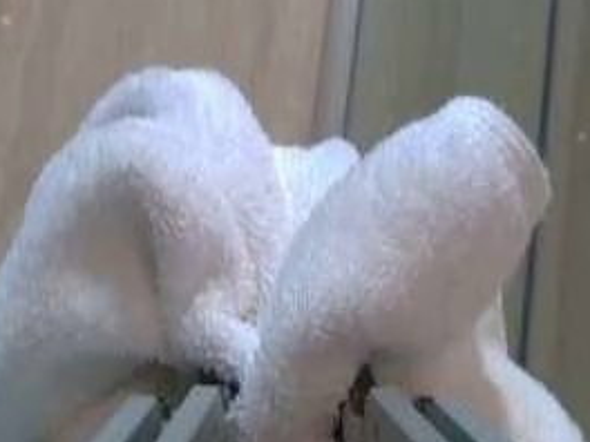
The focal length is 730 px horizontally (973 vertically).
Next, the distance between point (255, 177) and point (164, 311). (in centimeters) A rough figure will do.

I get 4 cm.

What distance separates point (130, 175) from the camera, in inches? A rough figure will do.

Its depth is about 8 in.

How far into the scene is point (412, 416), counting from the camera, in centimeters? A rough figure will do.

Somewhere near 16 cm.

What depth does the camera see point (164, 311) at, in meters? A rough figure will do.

Around 0.20 m.

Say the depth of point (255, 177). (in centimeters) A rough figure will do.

It's roughly 22 cm from the lens.

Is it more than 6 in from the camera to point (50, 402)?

yes

